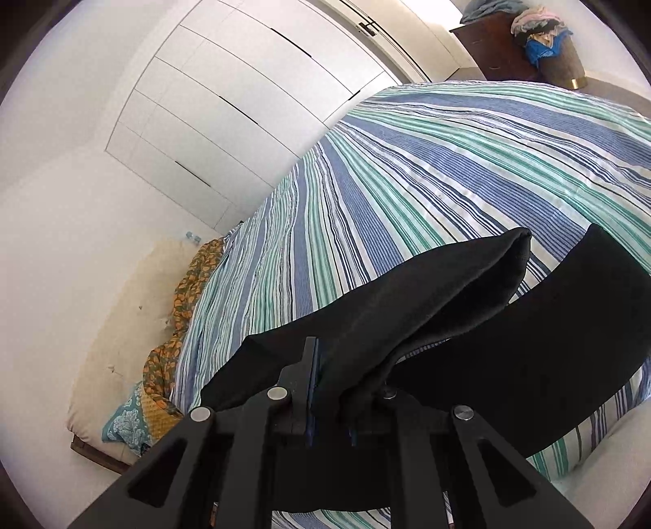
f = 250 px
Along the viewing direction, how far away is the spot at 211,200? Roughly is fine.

Roughly 229 cm

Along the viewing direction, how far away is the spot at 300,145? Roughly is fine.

Roughly 206 cm

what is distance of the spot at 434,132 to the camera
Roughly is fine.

Roughly 47 cm

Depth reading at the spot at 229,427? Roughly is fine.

Roughly 6 cm

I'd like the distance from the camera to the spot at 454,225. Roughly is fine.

Roughly 32 cm

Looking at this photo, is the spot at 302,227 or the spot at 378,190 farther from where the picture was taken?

The spot at 302,227

